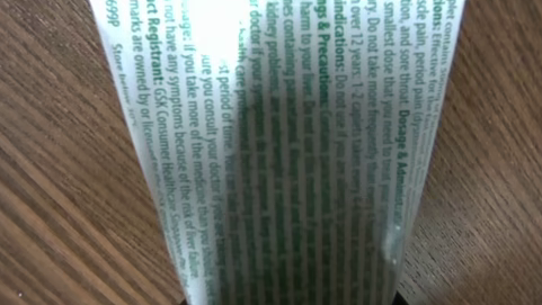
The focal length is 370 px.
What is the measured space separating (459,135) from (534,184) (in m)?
0.027

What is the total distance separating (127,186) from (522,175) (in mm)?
105

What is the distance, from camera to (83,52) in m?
0.088

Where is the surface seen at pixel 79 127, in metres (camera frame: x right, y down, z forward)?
(-0.047, -0.006, 0.094)

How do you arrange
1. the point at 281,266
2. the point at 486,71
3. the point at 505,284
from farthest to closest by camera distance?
the point at 505,284 → the point at 486,71 → the point at 281,266

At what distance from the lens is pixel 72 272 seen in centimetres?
10.9

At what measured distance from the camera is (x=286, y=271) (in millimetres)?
63

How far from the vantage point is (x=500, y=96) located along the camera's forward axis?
0.283 feet

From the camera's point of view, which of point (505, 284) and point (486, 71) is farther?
point (505, 284)

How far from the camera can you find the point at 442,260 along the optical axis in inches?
4.04

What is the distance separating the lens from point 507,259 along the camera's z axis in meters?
0.102

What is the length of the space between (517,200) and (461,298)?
35 mm

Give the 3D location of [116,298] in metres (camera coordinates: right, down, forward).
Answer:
(-0.046, 0.044, 0.112)

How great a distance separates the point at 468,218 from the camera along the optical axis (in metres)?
0.098

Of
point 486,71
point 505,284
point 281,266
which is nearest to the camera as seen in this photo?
point 281,266

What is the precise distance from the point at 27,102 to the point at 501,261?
0.135 m

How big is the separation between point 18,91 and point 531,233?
0.140 meters

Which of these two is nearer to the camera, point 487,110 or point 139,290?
point 487,110

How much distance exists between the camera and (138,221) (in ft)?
0.337

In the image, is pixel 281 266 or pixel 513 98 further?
pixel 513 98

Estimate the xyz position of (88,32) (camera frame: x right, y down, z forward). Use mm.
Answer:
(-41, -28, 86)

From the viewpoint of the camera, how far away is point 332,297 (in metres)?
0.063

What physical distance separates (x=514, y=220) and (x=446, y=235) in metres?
0.019
